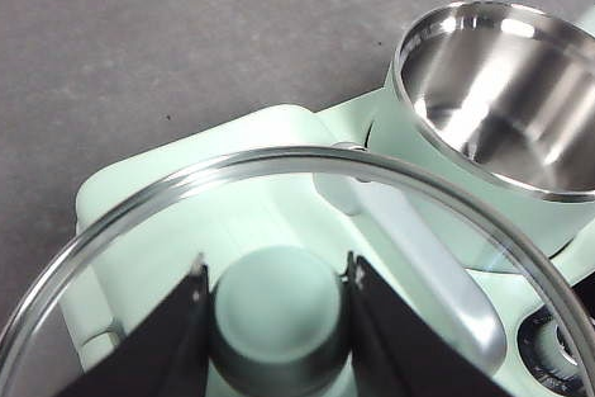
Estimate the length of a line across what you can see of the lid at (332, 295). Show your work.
Real span ≈ 15.2 cm
Opposite edges: (23, 298), (572, 294)
Apparent span = sqrt((572 - 23)^2 + (298 - 294)^2) = 549 px
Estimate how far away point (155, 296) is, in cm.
29.7
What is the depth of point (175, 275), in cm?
30.5
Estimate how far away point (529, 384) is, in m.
0.322
